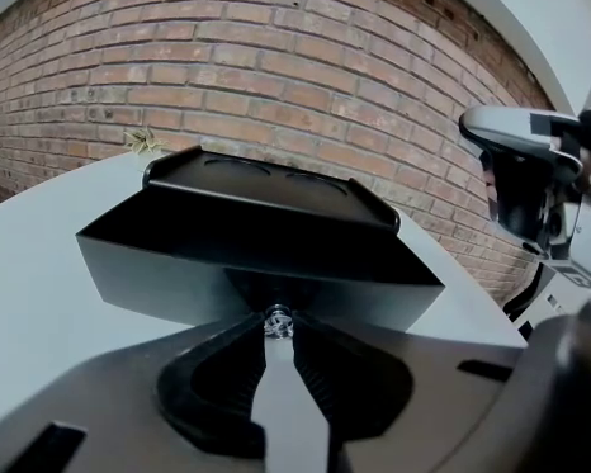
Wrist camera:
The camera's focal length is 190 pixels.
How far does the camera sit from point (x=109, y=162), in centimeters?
Around 29.1 centimeters
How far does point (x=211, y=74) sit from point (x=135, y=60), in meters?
Around 0.234 meters
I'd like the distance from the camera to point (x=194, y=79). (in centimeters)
Around 32.7 centimeters
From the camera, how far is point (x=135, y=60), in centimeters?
Around 26.5 centimeters
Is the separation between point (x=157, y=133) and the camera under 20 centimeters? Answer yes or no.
No
